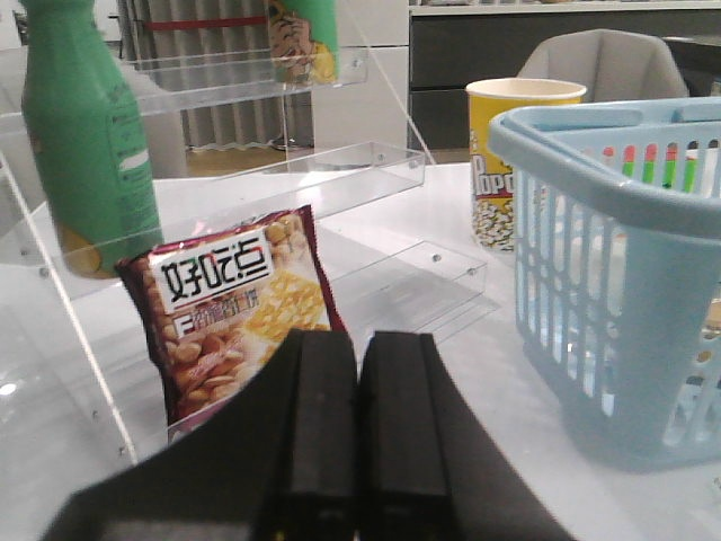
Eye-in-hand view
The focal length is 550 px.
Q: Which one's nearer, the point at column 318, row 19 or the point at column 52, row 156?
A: It looks like the point at column 52, row 156 is nearer.
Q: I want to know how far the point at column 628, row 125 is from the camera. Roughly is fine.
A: Estimated at 44cm.
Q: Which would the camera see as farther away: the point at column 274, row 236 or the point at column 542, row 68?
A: It would be the point at column 542, row 68.
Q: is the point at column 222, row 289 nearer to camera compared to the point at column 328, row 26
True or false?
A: True
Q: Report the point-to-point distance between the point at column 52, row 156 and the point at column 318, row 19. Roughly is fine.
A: The distance is about 28cm.
